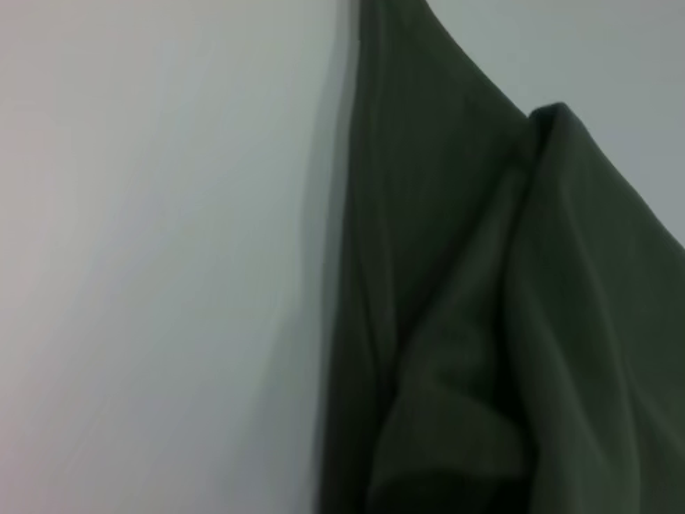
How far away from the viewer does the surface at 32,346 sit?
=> 15.4 centimetres
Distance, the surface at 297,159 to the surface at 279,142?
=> 0.7 centimetres
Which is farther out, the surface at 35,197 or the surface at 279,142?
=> the surface at 279,142
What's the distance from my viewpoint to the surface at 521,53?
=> 37.0 centimetres
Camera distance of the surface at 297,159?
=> 23.0 centimetres
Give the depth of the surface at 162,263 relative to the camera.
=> 18.3 centimetres
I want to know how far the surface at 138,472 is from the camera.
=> 16.0 centimetres
